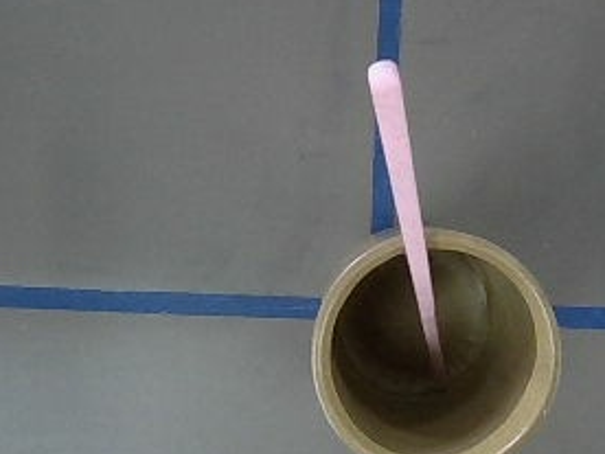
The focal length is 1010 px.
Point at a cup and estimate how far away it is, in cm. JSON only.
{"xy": [413, 424], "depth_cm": 39.0}
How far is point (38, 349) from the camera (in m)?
0.46
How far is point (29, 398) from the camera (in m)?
0.46
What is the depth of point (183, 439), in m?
0.46
